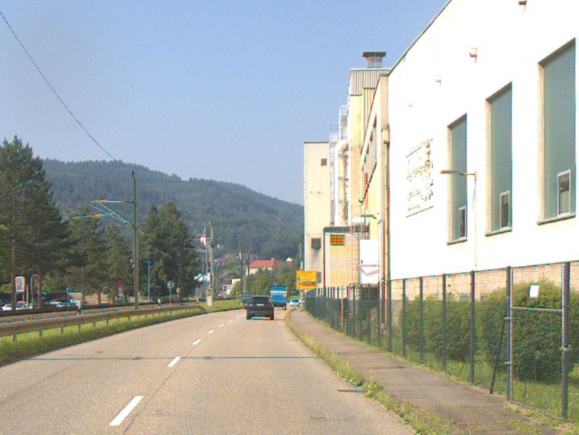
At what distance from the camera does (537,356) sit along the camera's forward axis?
19.6 m

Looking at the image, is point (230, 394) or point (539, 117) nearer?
point (230, 394)

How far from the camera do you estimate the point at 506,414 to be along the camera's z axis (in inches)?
590

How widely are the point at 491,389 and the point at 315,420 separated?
4584mm

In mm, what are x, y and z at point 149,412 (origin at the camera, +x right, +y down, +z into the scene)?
(-1855, 2464, 15550)

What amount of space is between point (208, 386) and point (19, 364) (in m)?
6.81

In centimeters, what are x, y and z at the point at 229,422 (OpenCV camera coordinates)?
(-75, 243, 1463)

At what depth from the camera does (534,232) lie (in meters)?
31.5

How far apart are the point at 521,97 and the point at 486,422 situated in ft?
65.4

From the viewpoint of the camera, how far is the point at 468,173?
38.0m

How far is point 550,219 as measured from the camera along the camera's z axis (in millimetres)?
30009

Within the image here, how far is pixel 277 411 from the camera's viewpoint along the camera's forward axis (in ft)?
53.2

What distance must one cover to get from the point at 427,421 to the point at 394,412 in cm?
177

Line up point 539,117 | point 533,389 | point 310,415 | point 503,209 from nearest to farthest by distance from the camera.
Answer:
1. point 310,415
2. point 533,389
3. point 539,117
4. point 503,209

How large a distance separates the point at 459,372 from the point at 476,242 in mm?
17083

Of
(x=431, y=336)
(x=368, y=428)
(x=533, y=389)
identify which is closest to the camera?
(x=368, y=428)

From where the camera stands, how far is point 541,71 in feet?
103

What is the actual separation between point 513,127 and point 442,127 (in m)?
9.74

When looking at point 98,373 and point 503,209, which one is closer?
point 98,373

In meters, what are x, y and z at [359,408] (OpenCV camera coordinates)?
(0.99, 2.57, 16.65)

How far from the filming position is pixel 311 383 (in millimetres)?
21600

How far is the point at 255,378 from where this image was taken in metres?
22.5

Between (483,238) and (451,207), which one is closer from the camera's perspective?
(483,238)
